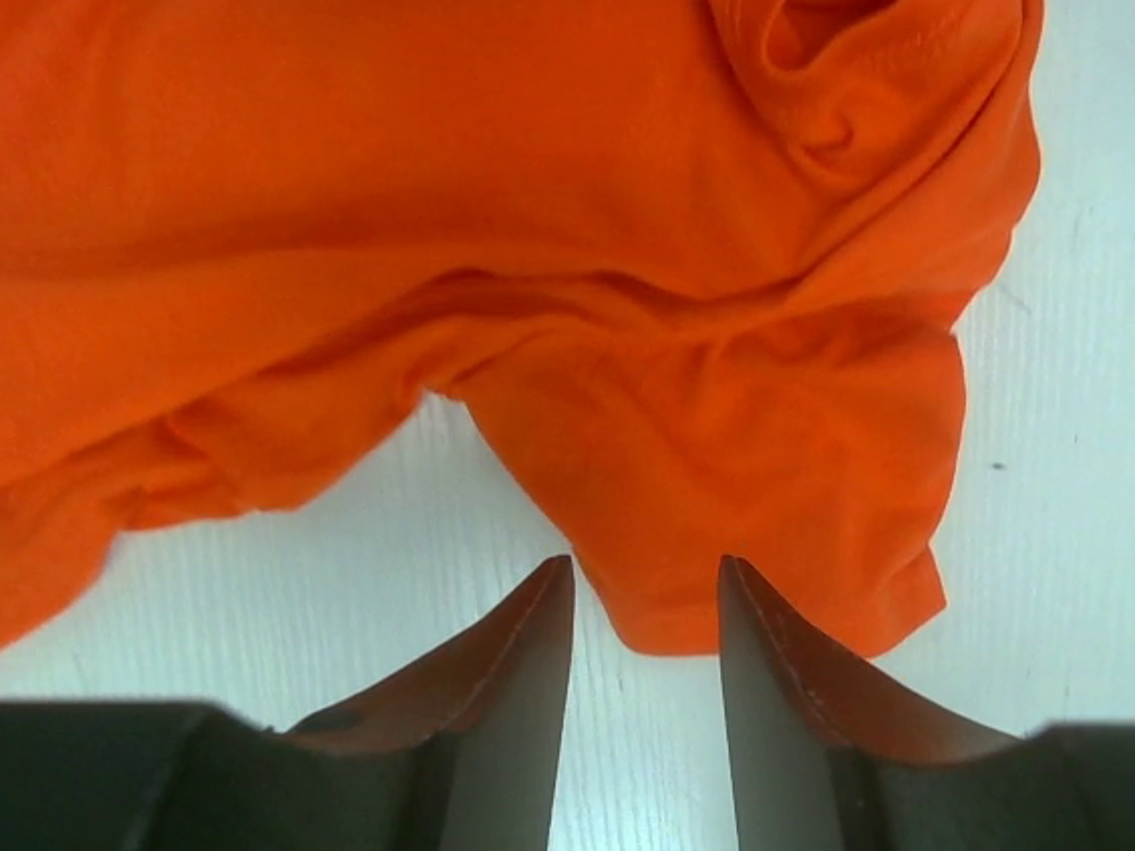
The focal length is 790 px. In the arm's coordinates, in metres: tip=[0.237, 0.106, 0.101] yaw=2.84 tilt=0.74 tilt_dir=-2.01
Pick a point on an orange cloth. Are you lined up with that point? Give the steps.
Orange cloth: at (687, 236)
Spot straight below the gripper: (609, 516)
Offset right in the image ~ 0.021 m
Offset up in the image ~ 0.076 m
Image right, in the arm's axes = (cos(yaw), sin(yaw)) = (cos(2.84), sin(2.84)) = (-0.955, 0.297)
Image up, in the arm's axes = (-sin(yaw), cos(yaw)) = (-0.297, -0.955)
Move = offset right * image right + offset up * image up = 0.021 * (-0.955, 0.297) + 0.076 * (-0.297, -0.955) = (-0.043, -0.066) m
New position = tip + move = (0.237, 0.106) + (-0.043, -0.066) = (0.194, 0.040) m
Distance to move = sqrt((-0.043)**2 + (-0.066)**2) = 0.079 m
Lined up (within 0.02 m)? 0.079 >= 0.02, so no
